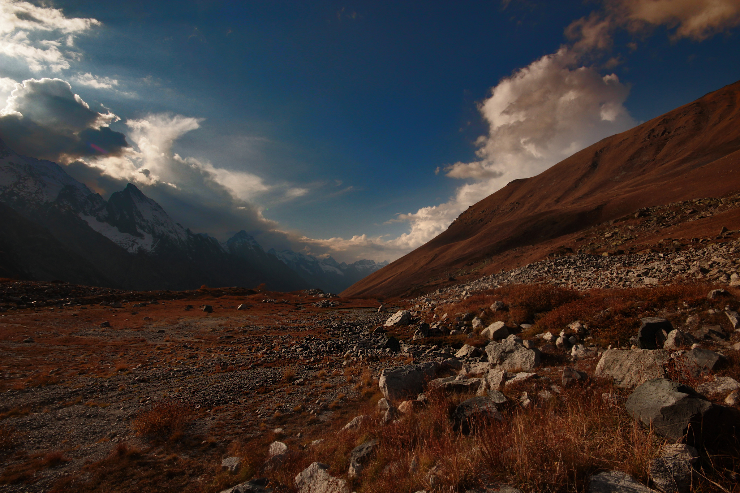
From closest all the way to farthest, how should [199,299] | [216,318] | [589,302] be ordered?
[589,302] → [216,318] → [199,299]

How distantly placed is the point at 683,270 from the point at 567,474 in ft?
62.5

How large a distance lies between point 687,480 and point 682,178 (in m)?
91.8

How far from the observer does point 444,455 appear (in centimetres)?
463

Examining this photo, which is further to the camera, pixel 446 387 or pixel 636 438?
pixel 446 387

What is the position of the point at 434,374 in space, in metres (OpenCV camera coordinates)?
(2.49, 4.95, 10.27)

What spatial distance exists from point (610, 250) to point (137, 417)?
145 feet

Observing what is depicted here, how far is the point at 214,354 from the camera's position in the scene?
19.2 meters

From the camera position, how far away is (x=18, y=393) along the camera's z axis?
12133 millimetres

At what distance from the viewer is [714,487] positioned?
338cm

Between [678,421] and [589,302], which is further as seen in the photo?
[589,302]

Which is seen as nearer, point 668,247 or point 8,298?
point 668,247

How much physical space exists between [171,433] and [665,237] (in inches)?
1747

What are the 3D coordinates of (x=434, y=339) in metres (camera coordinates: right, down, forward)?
(4.37, 6.25, 17.92)

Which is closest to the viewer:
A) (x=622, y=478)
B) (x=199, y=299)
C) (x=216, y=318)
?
(x=622, y=478)

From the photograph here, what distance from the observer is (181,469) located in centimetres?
761

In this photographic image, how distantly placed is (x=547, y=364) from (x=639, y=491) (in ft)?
22.6

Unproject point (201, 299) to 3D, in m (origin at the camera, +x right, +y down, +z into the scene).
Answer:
(-34.92, 10.93, 55.12)

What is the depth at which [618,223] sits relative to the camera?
47.6 m

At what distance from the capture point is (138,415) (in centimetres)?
1040

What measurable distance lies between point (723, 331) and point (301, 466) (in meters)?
13.0

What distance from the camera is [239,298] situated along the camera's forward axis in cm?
5719

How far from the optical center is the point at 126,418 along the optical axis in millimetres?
10414
